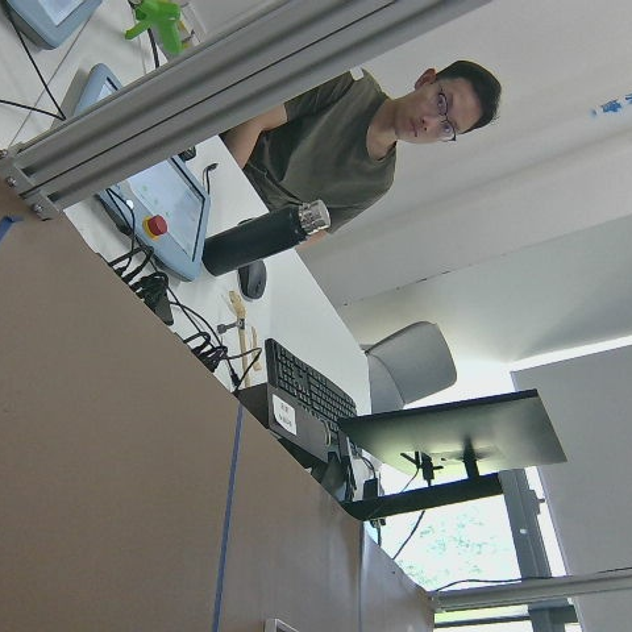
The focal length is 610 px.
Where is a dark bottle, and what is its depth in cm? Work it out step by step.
Pixel: (278, 231)
Edge pixels: (258, 217), (272, 254)
Size in the image = √((272 - 258)² + (254 - 217)²) = 40 px
Actual size ≈ 6.7 cm
Depth = focal length · actual size / size in the image = 610 · 6.7 / 40 = 102.2 cm
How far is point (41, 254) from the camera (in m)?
0.565
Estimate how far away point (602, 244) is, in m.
2.142
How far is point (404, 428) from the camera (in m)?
1.029
